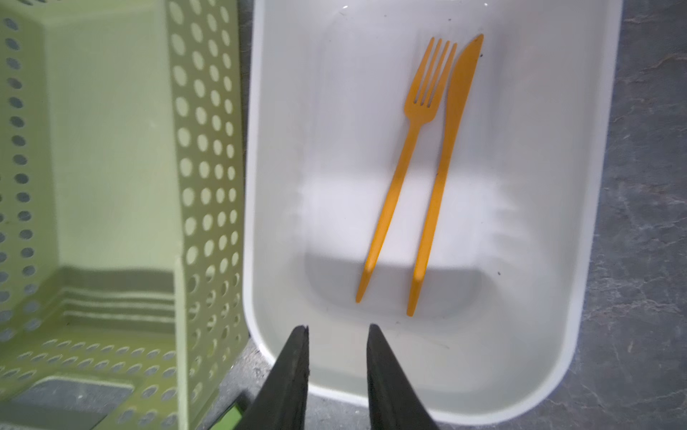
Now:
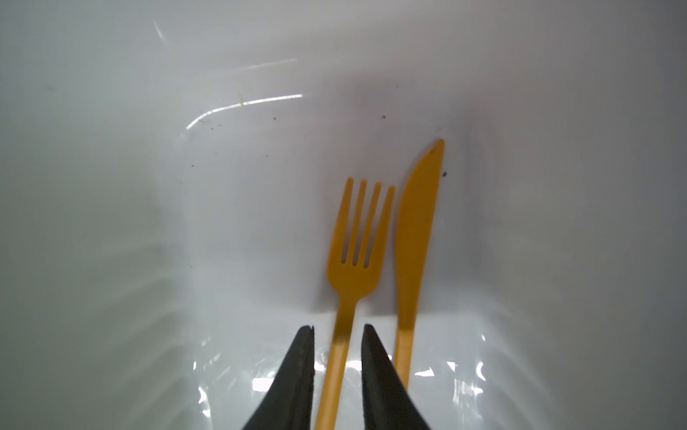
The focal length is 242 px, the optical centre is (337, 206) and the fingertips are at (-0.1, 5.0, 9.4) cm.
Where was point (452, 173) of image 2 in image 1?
[486, 55]
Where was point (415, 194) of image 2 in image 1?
[464, 63]
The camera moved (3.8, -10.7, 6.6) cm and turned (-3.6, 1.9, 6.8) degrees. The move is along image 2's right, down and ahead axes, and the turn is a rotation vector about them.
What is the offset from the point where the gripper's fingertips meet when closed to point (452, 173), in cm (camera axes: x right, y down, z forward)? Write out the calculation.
Same point in image 1: (486, 55)
Lens distortion: small
With the camera's turn undone = (486, 55) rotated by (3.6, -1.9, -6.8) degrees = (461, 19)
Disparity in y = 19 - 173 = -154 px
Pixels from centre = 19 - 206 = -187 px
Depth = (focal length * move down - pixels from centre * move ahead) / disparity = (242 * (-10.7) - (-187) * 6.6) / (-154) = (-2589.4 - (-1234.2)) / (-154) = -1355.2 / (-154) = 8.8 cm
Right of the camera = (x - centre x) * depth / focal length = (452 - 337) * 8.8 / 242 = 4.2 cm
Down from the camera = (y - centre y) * depth / focal length = (173 - 206) * 8.8 / 242 = -1.2 cm
From the fingertips = (right, down, depth) - fingertips = (4.2, -1.2, 8.8) - (-0.1, 5.0, 9.4) = (4.3, -6.2, -0.6) cm
Between the fingers? no
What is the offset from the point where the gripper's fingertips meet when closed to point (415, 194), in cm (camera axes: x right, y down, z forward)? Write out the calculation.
Same point in image 1: (464, 63)
Lens distortion: small
With the camera's turn undone = (464, 63) rotated by (3.6, -1.9, -6.8) degrees = (440, 30)
Disparity in y = 30 - 194 = -164 px
Pixels from centre = 30 - 206 = -176 px
Depth = (focal length * move down - pixels from centre * move ahead) / disparity = (242 * (-10.7) - (-176) * 6.6) / (-164) = (-2589.4 - (-1161.6)) / (-164) = -1427.8 / (-164) = 8.7 cm
Right of the camera = (x - centre x) * depth / focal length = (415 - 337) * 8.7 / 242 = 2.8 cm
Down from the camera = (y - centre y) * depth / focal length = (194 - 206) * 8.7 / 242 = -0.4 cm
From the fingertips = (right, down, depth) - fingertips = (2.8, -0.4, 8.7) - (-0.1, 5.0, 9.4) = (2.9, -5.4, -0.7) cm
Between the fingers? no
